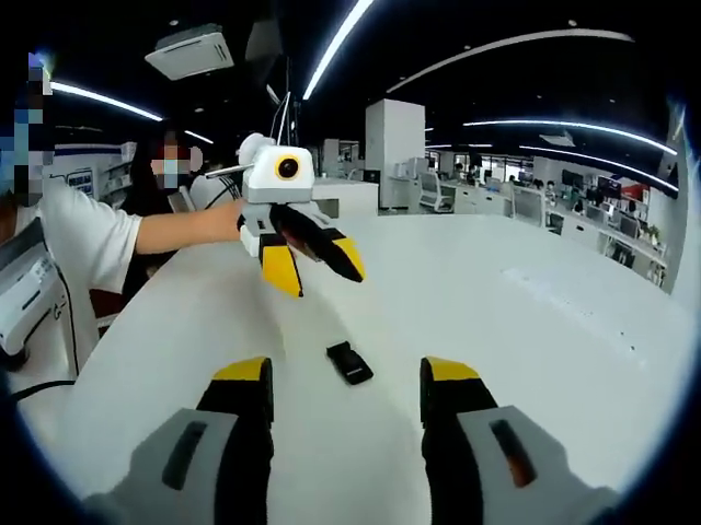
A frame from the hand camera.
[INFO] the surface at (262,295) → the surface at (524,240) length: 62 cm
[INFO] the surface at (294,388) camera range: 14 cm
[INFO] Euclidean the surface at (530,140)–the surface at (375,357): 538 cm
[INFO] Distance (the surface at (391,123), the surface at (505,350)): 449 cm
